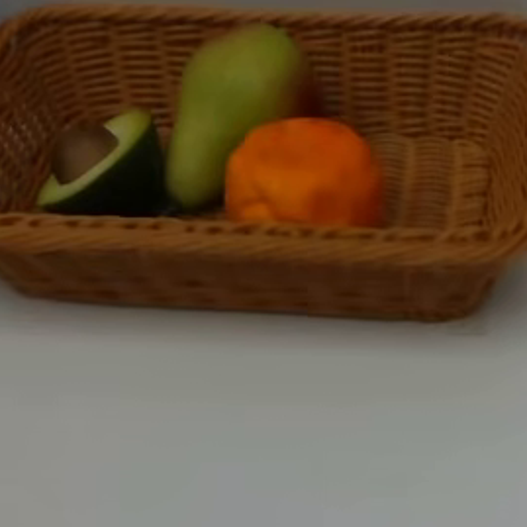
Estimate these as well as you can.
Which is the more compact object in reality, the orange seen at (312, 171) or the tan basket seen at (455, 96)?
the orange
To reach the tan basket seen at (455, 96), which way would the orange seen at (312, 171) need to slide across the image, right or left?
right
